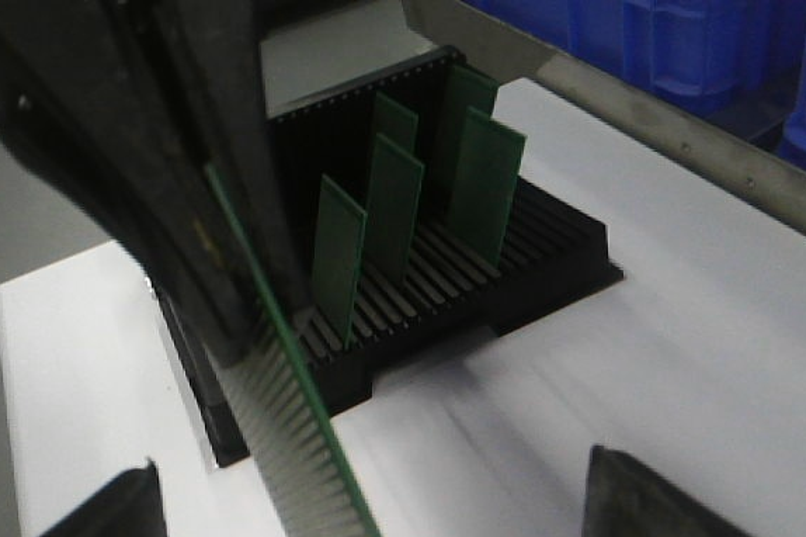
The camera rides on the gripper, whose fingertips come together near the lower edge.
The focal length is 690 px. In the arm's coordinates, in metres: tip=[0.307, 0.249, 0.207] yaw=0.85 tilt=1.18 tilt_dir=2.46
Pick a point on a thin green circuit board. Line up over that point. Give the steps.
Thin green circuit board: pixel (492, 151)
Spot straight below the gripper: (382, 530)
Error right in the image ≈ 0.061 m
Error up in the image ≈ 0.292 m
Image right, in the arm's axes = (cos(yaw), sin(yaw)) = (cos(0.85), sin(0.85)) = (0.660, 0.751)
Image up, in the arm's axes = (-sin(yaw), cos(yaw)) = (-0.751, 0.660)
Move = error right · image right + error up · image up = 0.061 · (0.660, 0.751) + 0.292 · (-0.751, 0.660) = (-0.179, 0.239) m
New position = tip + move = (0.307, 0.249) + (-0.179, 0.239) = (0.128, 0.488) m
Distance to move = √((-0.179)² + 0.239²) = 0.299 m
Already lined up (within 0.02 m)? 0.299 ≥ 0.02, so no
